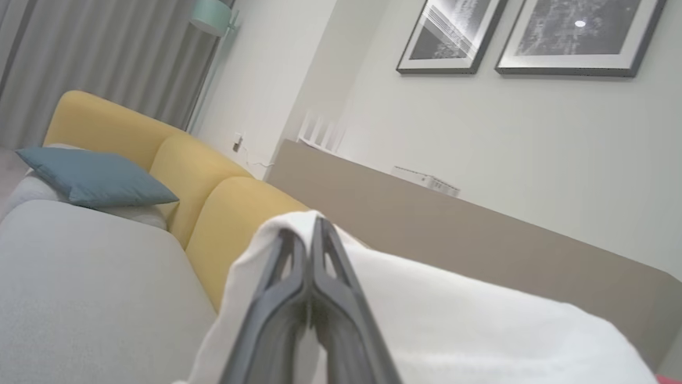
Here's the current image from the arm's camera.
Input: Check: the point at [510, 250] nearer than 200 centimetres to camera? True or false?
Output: true
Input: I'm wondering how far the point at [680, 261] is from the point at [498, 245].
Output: 38.0 centimetres
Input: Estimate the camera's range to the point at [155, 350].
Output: 69.9 centimetres
